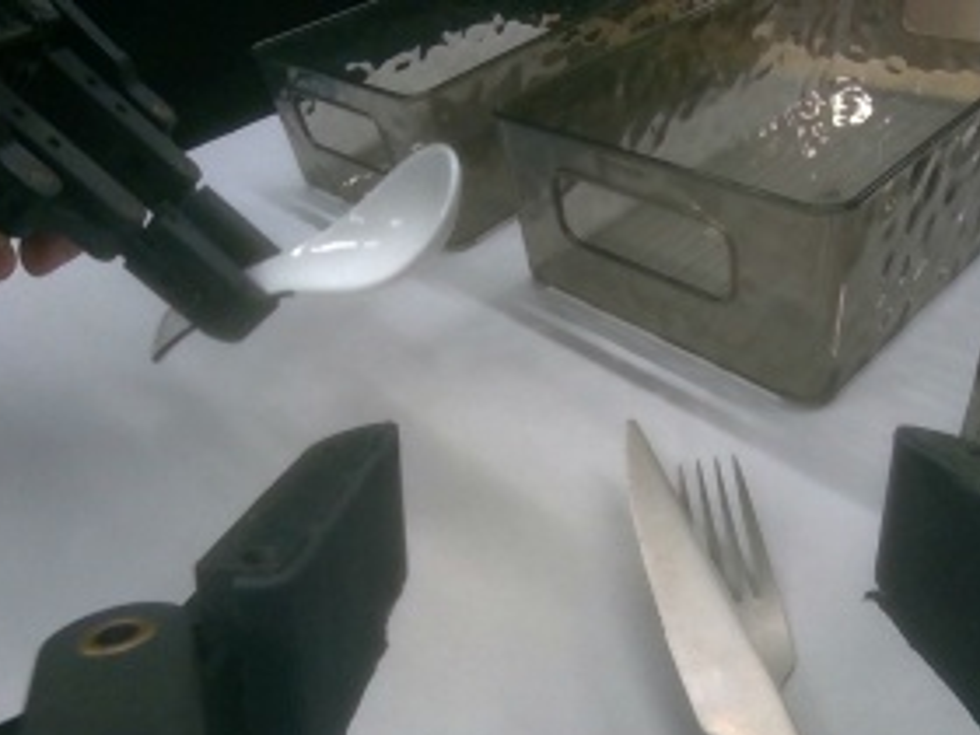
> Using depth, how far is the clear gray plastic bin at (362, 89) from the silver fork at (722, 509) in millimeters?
249mm
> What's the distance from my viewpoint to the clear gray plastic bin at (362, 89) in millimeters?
339mm
